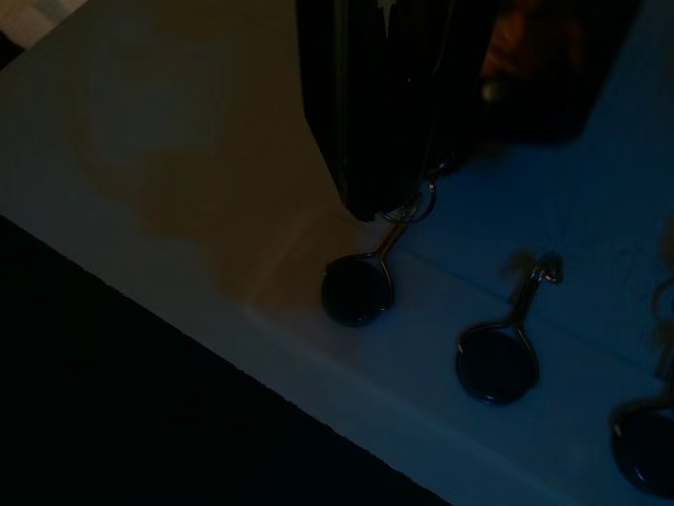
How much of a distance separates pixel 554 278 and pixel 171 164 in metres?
0.123

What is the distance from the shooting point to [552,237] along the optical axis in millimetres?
123

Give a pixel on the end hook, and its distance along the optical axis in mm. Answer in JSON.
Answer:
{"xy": [359, 286], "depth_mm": 117}

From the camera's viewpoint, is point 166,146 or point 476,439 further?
point 166,146

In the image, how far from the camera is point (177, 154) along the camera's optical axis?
0.137 m

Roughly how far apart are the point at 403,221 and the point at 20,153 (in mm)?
128

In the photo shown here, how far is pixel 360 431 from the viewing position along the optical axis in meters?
0.107

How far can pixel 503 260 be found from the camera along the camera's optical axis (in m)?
0.121

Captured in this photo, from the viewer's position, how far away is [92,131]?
5.53 inches

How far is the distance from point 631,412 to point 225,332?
108 mm

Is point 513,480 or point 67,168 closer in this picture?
point 513,480

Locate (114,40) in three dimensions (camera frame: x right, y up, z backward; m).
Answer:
(-0.086, 0.085, -0.158)

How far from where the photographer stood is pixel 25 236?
0.422 feet

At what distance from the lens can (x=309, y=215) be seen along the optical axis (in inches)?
5.04

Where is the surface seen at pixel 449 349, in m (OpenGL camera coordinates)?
(0.030, -0.024, -0.113)

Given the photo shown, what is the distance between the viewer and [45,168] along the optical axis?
5.29 inches

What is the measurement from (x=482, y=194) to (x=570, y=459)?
0.076 m
